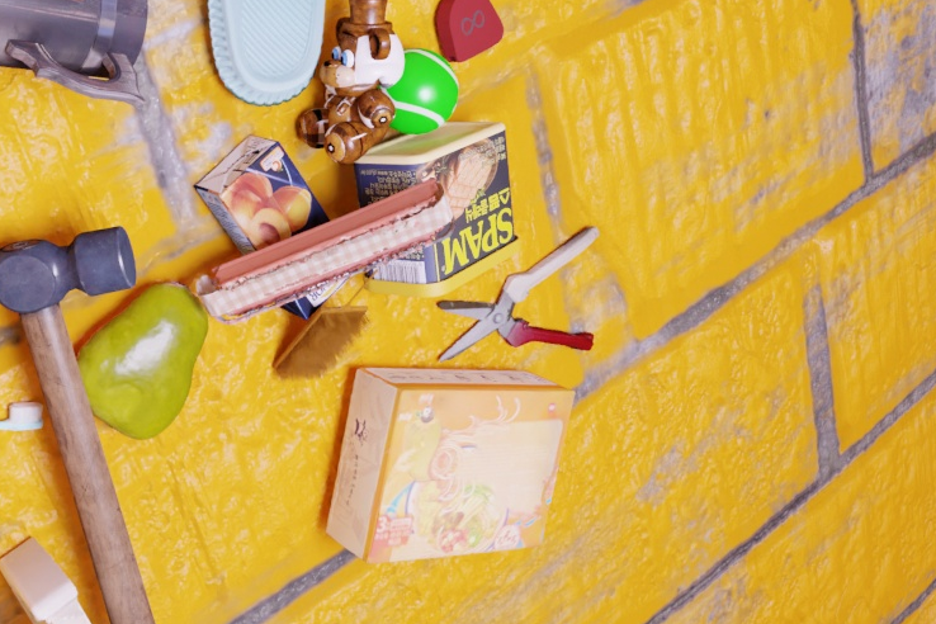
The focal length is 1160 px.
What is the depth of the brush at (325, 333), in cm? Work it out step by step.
Opposite edges: (355, 304), (288, 378)
True size across the line of sight: about 7.5 cm
Size in the image = sqrt((355 - 288)^2 + (378 - 304)^2) = 100 px
Distance = focal length * true size / size in the image = 1160 * 7.5 / 100 = 87.0 cm
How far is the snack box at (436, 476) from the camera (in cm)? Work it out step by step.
Opposite edges: (336, 466), (558, 466)
True size across the line of sight: about 18.6 cm
Size in the image = 558 - 336 = 222 px
Distance = focal length * true size / size in the image = 1160 * 18.6 / 222 = 97.2 cm
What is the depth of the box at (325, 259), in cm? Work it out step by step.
Opposite edges: (203, 305), (450, 204)
True size across the line of sight: about 18.5 cm
Size in the image = sqrt((450 - 203)^2 + (305 - 204)^2) = 267 px
Distance = focal length * true size / size in the image = 1160 * 18.5 / 267 = 80.4 cm
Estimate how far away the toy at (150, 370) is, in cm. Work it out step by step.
Opposite edges: (93, 411), (207, 314)
True size across the line of sight: about 10.4 cm
Size in the image = sqrt((207 - 93)^2 + (411 - 314)^2) = 150 px
Distance = focal length * true size / size in the image = 1160 * 10.4 / 150 = 80.4 cm
